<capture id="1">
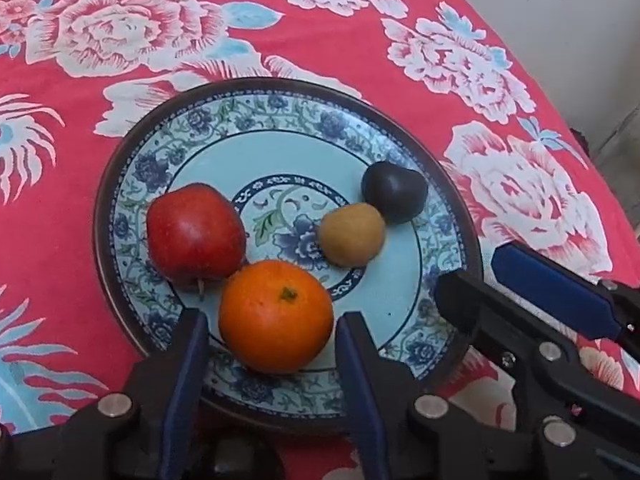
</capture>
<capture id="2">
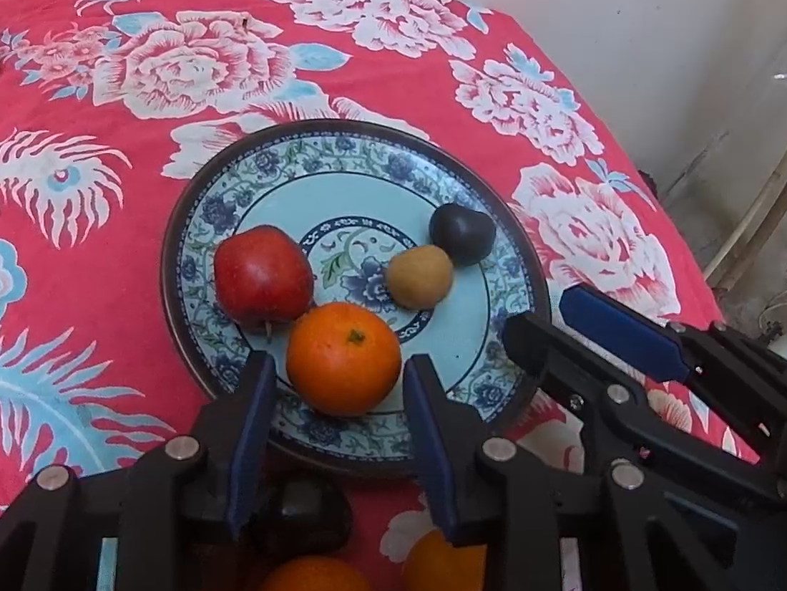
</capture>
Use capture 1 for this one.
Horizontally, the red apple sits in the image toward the left.
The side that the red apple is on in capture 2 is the left.
